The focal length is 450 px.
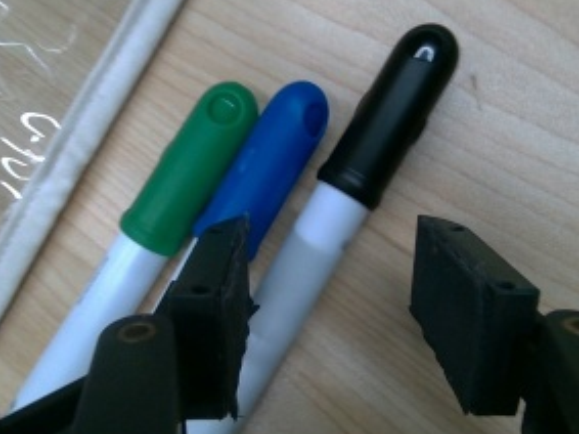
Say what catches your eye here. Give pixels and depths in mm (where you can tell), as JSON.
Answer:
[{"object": "blue-capped marker", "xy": [271, 166], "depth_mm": 108}, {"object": "wooden table", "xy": [577, 105], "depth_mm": 113}, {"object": "clear pouch", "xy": [107, 105]}, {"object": "black-capped marker", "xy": [342, 220], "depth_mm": 107}, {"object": "green-capped marker", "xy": [189, 166], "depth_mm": 111}]

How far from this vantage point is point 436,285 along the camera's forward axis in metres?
0.083

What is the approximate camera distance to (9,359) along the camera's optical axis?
0.428 feet

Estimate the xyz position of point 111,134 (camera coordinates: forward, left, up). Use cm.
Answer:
(13.0, 5.2, 2.4)

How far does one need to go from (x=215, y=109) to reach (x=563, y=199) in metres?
0.091

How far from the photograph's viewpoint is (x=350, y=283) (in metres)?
0.119

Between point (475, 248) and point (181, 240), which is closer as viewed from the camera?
point (475, 248)

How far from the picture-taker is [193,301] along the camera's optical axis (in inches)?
2.59

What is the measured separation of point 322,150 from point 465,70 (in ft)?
0.142

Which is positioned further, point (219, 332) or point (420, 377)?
point (420, 377)

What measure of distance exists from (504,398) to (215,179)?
0.255 ft

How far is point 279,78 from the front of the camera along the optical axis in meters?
0.124

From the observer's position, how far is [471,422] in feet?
0.369

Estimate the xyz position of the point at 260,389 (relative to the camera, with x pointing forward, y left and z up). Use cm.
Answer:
(11.3, 0.7, -4.4)

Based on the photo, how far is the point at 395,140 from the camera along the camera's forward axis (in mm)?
105

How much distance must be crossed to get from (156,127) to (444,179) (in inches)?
3.21

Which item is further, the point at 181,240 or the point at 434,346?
the point at 181,240

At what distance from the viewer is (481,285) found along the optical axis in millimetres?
68
